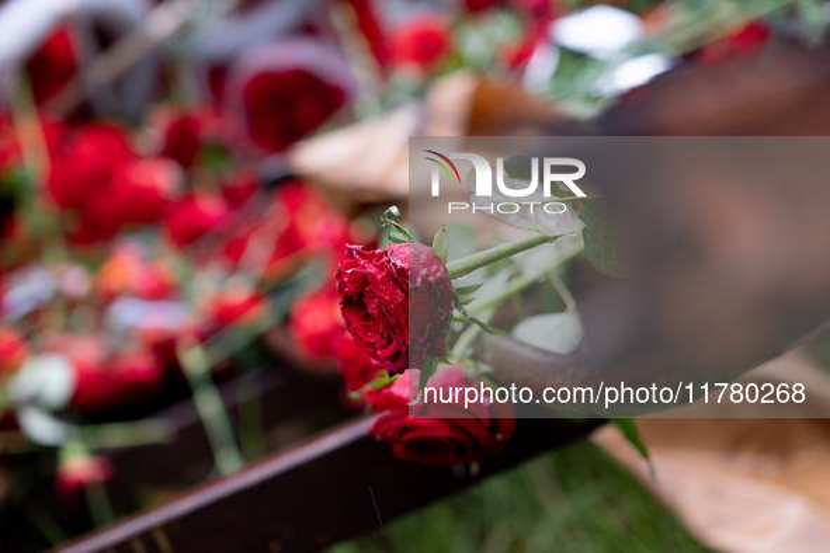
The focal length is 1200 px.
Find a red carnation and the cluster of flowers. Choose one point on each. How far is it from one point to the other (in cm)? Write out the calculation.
Red carnation: at (438, 431), depth ≈ 53.5 cm
Cluster of flowers: at (405, 347), depth ≈ 49.6 cm
Gap across the image ≈ 4.3 cm
Depth gap = 53.5 - 49.6 = 3.9 cm
Total distance = √(gap across the image² + depth gap²) = √(4.3² + 3.9²) = 5.8 cm
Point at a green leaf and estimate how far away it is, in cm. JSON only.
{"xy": [600, 237], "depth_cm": 49.3}
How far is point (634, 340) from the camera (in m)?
0.50
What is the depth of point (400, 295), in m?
0.49
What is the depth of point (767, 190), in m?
0.49
